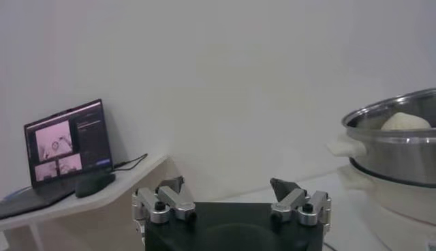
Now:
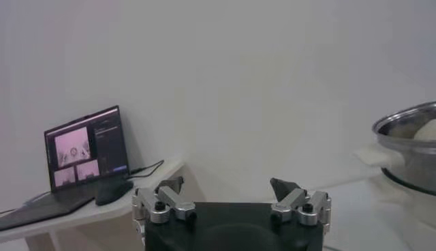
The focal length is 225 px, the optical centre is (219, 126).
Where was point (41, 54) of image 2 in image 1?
[19, 45]
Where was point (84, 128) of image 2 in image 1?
[66, 122]
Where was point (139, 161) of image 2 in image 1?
[122, 155]
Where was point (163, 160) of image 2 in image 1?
[146, 154]
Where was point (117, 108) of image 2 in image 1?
[100, 102]
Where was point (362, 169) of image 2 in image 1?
[338, 162]
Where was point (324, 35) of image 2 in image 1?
[304, 33]
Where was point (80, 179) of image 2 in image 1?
[61, 173]
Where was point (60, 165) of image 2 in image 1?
[41, 159]
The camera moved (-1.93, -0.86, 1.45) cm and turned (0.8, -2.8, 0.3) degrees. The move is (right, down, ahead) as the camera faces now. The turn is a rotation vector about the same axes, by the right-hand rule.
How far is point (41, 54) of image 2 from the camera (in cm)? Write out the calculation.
Match in image 1: (19, 45)
Lens distortion: small
Without the rotation = (19, 45) rotated by (-0.8, 2.8, -0.3) degrees = (38, 53)
Shift in x = 38 - 41 = -3 px, too small to triangulate
Depth ≈ 89.5 cm
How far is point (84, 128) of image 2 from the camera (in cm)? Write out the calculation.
Match in image 1: (66, 122)
Lens distortion: small
Without the rotation = (66, 122) rotated by (-0.8, 2.8, -0.3) degrees = (82, 126)
Shift in x = 82 - 84 = -2 px, too small to triangulate
Depth ≈ 85.5 cm
